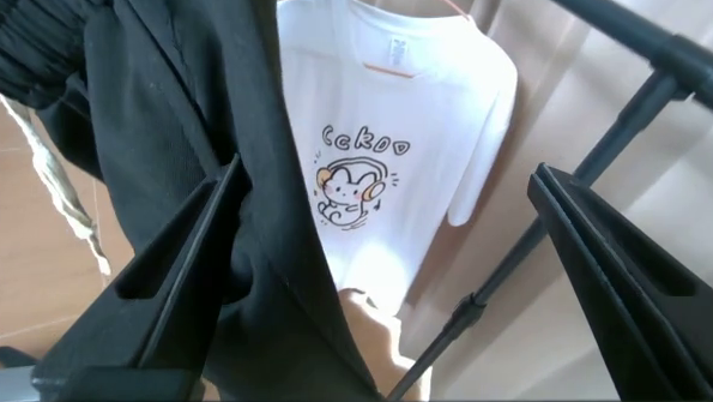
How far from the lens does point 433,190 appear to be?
78.6 centimetres

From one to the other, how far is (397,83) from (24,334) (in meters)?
1.21

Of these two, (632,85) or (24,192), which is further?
(24,192)

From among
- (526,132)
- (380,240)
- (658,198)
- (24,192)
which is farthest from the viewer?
(24,192)

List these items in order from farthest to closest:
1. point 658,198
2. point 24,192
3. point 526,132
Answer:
1. point 24,192
2. point 526,132
3. point 658,198

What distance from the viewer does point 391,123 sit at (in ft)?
2.21

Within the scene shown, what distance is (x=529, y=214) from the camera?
729mm

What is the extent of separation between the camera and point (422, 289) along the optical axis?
1.09 m

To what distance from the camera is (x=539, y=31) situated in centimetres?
59.8

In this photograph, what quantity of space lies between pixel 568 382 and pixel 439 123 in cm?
56.5

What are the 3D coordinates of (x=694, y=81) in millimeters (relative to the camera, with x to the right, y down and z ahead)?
(238, -84, 262)

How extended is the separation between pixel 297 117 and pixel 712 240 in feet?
2.07

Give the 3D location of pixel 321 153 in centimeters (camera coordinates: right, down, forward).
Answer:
(-6.4, -9.1, 72.4)

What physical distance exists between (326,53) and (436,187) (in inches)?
13.51

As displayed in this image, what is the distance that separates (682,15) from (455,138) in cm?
34.6

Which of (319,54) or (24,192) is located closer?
(319,54)

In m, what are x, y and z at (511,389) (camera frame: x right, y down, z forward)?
(0.361, 0.438, 0.890)

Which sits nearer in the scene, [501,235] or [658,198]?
[658,198]

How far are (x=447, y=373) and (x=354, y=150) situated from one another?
73.7cm

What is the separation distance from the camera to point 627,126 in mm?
296

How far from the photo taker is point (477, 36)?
57.6cm

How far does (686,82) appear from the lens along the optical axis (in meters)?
0.27

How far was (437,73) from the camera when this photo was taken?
0.61 meters
